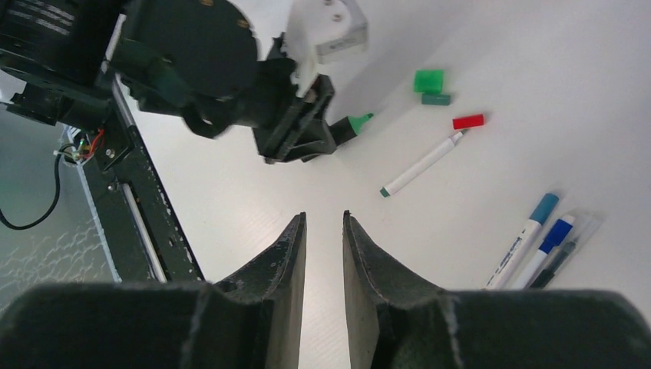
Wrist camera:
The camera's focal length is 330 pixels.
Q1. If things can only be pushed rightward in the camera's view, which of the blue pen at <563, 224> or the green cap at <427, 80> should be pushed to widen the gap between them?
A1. The blue pen.

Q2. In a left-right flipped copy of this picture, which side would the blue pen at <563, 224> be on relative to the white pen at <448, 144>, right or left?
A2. Left.

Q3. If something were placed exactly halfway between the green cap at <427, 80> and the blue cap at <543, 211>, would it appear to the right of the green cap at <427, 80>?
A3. Yes.

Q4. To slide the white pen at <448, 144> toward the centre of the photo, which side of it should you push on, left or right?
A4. Right.

